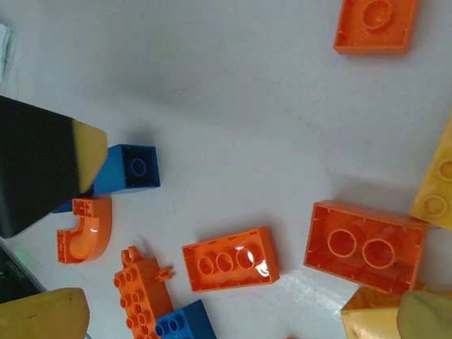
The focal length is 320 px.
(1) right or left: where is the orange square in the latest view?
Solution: Right
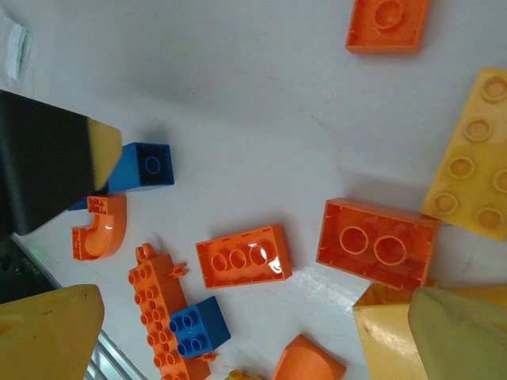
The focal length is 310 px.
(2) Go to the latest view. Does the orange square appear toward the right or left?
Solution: Right
